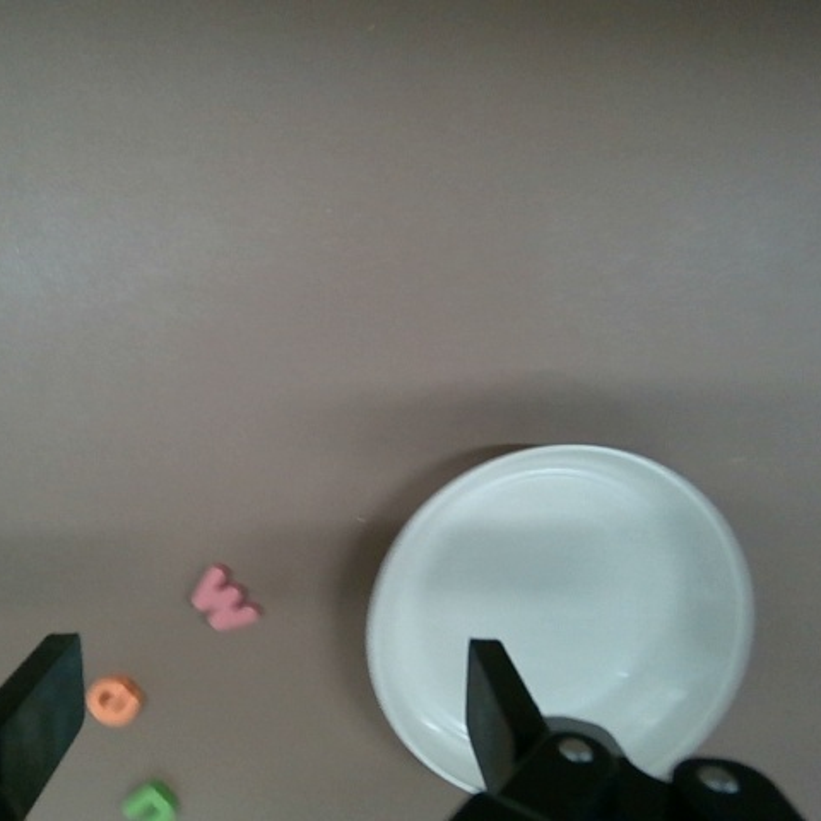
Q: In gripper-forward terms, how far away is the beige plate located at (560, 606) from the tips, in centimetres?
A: approx. 18.5 cm
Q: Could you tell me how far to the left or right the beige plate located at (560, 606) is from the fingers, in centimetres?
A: right by 14.0 cm
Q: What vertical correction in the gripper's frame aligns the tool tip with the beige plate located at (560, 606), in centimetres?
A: down by 6.7 cm
